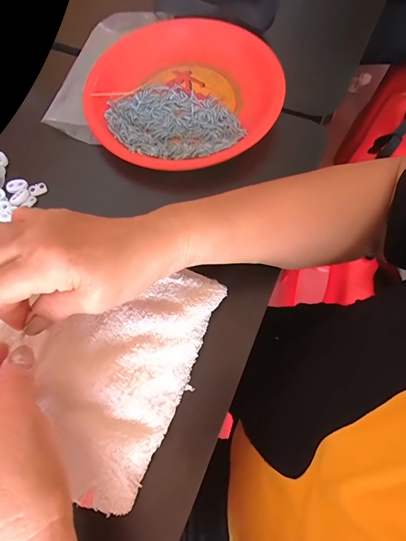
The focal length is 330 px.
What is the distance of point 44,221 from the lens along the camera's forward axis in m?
0.219

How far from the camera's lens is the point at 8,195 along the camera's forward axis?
36.0cm

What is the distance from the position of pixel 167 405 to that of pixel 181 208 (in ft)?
0.501

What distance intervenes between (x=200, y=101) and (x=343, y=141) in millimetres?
1035

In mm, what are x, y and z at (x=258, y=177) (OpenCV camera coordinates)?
(74, -124, 439)

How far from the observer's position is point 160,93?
403 mm

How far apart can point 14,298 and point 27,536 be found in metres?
0.126

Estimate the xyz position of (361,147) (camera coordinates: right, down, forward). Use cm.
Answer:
(58.9, -46.0, 122.5)

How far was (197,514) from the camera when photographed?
38.3 cm

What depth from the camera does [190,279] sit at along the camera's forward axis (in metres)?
0.291

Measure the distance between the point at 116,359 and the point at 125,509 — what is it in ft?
0.333

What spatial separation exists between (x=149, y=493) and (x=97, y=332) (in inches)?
4.96

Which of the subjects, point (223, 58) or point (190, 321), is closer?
point (190, 321)

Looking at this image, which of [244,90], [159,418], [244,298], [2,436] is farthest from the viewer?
[244,90]

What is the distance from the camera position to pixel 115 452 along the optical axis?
231 millimetres

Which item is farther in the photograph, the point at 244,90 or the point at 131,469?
the point at 244,90

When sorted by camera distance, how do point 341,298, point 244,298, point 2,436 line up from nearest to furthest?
point 2,436
point 244,298
point 341,298

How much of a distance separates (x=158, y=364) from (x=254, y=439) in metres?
0.125

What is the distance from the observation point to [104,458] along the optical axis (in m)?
0.231

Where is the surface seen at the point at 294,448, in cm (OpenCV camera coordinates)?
(7.3, 14.3, 26.3)

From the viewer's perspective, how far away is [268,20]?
1.438 ft

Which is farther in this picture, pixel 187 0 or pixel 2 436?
pixel 187 0

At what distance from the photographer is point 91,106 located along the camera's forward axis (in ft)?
1.248
